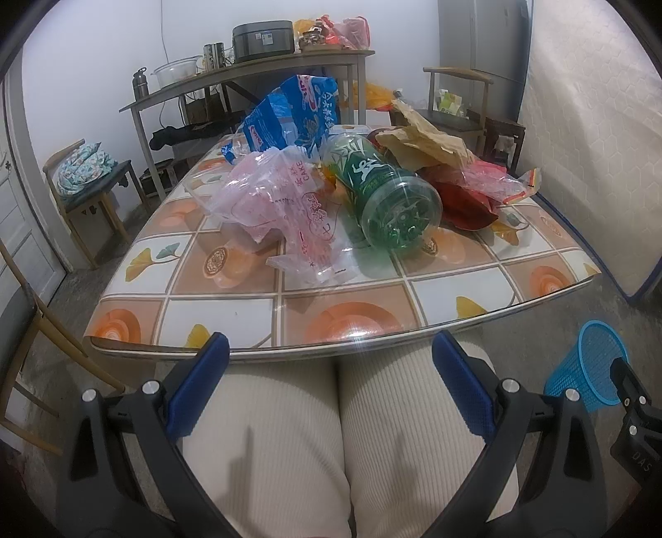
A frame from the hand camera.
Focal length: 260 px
Prompt: Can you see the table? True or false?
Response: true

